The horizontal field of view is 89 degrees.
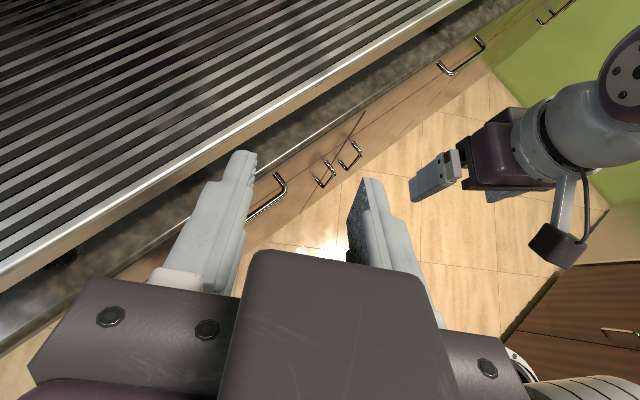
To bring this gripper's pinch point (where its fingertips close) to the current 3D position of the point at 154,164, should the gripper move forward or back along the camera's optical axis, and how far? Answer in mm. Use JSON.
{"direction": "forward", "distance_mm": 71}

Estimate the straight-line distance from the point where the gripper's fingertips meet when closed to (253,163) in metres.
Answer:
0.030

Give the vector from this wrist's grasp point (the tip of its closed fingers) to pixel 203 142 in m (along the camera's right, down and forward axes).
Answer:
(-0.079, -0.037, 0.084)

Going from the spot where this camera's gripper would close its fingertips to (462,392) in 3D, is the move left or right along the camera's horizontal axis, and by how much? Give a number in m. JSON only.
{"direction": "right", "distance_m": 0.036}

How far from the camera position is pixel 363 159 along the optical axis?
4.180 ft

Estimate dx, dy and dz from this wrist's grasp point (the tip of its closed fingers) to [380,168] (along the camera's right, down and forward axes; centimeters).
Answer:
(33.6, -16.6, 162.6)

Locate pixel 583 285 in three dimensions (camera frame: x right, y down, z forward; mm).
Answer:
(1247, 404, 1551)

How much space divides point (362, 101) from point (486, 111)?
6.375 ft

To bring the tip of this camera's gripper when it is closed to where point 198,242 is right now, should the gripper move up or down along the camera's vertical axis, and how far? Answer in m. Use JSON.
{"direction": "down", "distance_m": 0.017}

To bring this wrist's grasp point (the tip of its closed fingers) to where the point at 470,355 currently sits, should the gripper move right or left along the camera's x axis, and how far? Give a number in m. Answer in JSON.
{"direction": "right", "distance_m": 0.041}

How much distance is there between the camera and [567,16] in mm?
1642

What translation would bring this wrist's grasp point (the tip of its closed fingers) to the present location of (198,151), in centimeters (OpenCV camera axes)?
(-8.1, -3.0, 8.1)

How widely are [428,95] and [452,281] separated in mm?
1097

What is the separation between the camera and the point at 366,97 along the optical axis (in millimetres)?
408

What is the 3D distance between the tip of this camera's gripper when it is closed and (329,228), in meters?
1.493

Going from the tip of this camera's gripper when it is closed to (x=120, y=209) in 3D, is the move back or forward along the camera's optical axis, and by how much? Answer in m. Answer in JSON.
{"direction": "forward", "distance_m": 0.068}

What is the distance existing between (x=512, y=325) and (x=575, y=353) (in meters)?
0.454

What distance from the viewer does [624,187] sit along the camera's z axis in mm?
1905

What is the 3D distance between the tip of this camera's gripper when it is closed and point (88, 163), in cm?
16.2

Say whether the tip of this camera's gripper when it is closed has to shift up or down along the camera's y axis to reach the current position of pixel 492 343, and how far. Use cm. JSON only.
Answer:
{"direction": "down", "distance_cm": 4.0}
